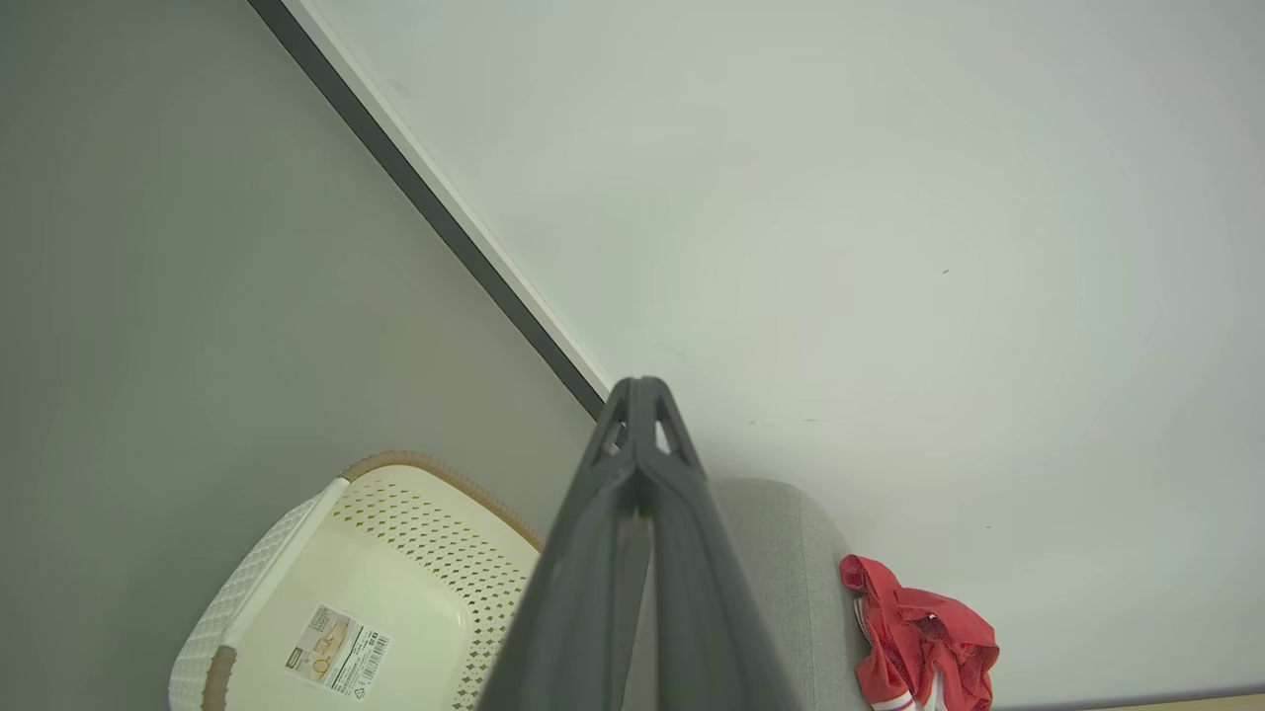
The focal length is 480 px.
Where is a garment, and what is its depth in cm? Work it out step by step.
Pixel: (924, 668)
Edges: (865, 633), (993, 633)
Span in pixels = 993 − 865 = 128 px
Actual span ≈ 14.8 cm
Distance from the camera = focal length × actual span ÷ span in pixels = 480 × 14.8 ÷ 128 = 55.5 cm
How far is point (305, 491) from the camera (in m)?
0.46
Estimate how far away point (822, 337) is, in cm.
69.4
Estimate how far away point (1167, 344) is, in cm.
60.9
